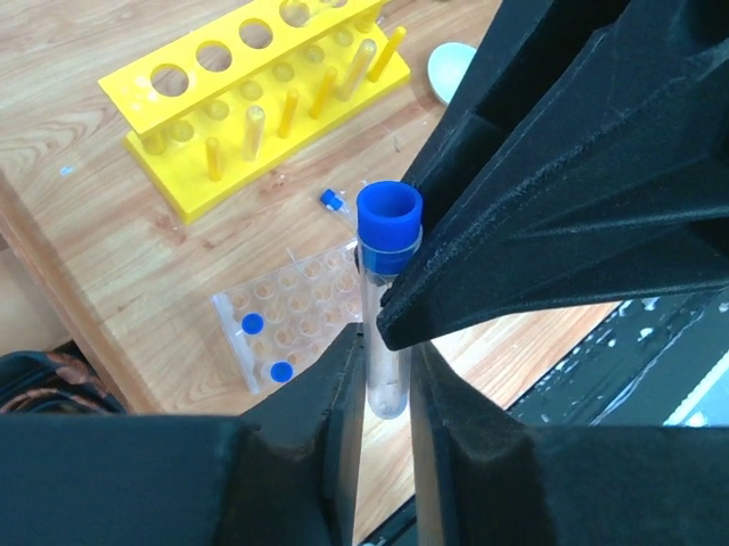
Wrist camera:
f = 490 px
Operator: Identify whichever of pixel (546, 259) and pixel (10, 106) lies farther from the camera.
Robot: pixel (10, 106)
Operator: is pixel (690, 142) behind pixel (583, 270) depth-wise
Reply YES or NO.
Robot: NO
Operator: Say how much deeper pixel (235, 162) sits than pixel (220, 503).
Robot: 344 mm
Operator: Give me the range from the camera to pixel (134, 27).
Robot: 391 mm
Operator: How far does pixel (546, 259) sit from pixel (583, 270)?
Robot: 13 mm
Operator: What distance is there between pixel (690, 142) and pixel (235, 162)?
Robot: 343 mm
Operator: Estimate the distance that separates pixel (220, 503) and pixel (134, 27).
Robot: 443 mm
